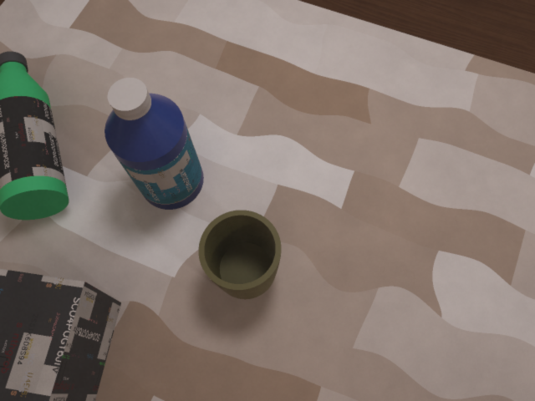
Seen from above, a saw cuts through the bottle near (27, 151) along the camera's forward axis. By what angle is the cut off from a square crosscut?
About 71 deg
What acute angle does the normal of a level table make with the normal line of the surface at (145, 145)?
About 56 deg
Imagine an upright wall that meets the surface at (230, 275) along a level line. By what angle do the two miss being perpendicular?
About 0 deg
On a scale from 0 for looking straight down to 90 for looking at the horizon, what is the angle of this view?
About 22 deg
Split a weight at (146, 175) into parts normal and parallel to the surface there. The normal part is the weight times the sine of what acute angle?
About 0 deg
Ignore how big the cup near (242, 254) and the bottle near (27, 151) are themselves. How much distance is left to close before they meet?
About 15 cm
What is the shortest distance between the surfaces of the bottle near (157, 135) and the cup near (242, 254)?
About 6 cm
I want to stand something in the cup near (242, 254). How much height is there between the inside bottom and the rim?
About 6 cm
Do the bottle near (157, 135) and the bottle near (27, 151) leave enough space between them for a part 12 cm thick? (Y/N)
N
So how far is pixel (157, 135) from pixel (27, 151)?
About 16 cm
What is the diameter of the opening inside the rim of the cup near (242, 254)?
About 6 cm
